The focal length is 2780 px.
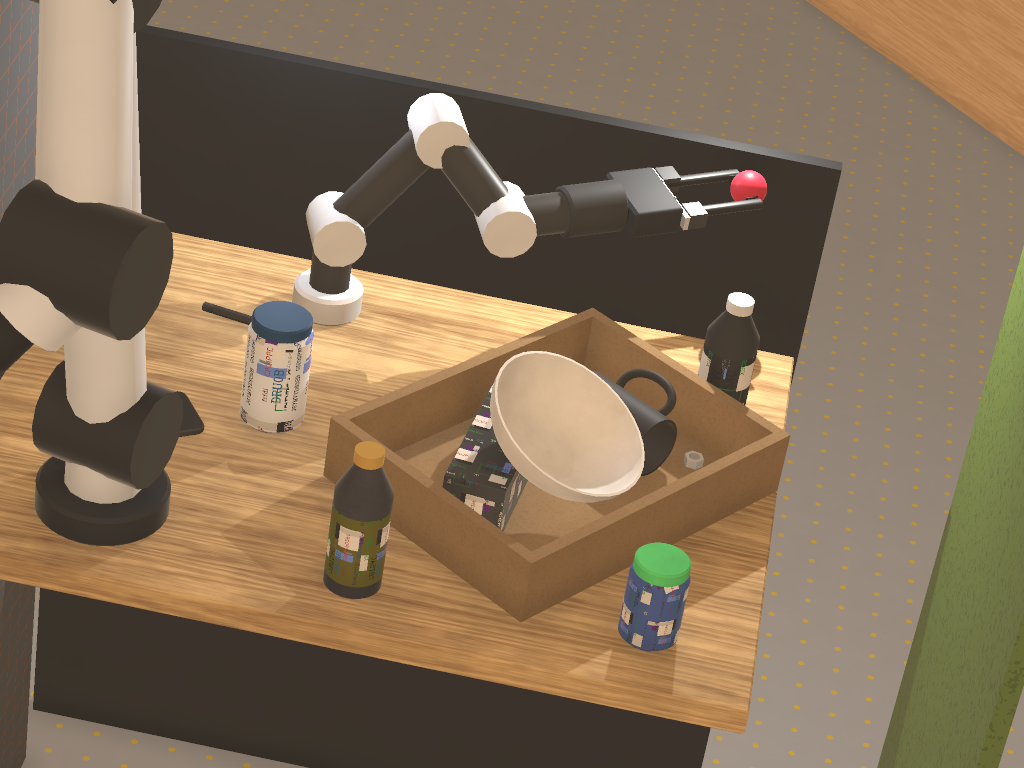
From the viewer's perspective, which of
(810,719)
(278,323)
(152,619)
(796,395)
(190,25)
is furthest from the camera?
(190,25)

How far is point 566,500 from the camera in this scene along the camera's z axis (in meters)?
2.962

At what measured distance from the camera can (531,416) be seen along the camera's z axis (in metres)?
2.934

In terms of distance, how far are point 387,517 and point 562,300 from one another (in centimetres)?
73.5

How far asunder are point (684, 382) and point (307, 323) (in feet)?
1.417

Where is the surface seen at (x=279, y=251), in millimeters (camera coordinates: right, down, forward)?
(-288, -164, 3434)

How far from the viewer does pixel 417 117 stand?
10.160 ft

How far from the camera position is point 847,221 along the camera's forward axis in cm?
540.2

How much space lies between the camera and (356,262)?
342.5 centimetres

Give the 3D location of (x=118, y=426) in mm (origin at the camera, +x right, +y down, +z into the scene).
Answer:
(-386, 42, 2725)

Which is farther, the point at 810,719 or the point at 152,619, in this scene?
the point at 810,719

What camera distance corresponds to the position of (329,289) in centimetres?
317.6

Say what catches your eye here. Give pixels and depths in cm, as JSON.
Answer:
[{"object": "ball", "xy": [748, 186], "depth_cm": 321.1}, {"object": "jar", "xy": [277, 367], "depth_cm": 294.0}]

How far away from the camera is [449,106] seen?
3102mm

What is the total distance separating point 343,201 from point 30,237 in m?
0.906

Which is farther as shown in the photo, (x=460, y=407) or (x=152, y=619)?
(x=152, y=619)

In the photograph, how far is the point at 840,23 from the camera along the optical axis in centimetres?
614.5

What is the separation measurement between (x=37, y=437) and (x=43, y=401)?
0.132ft
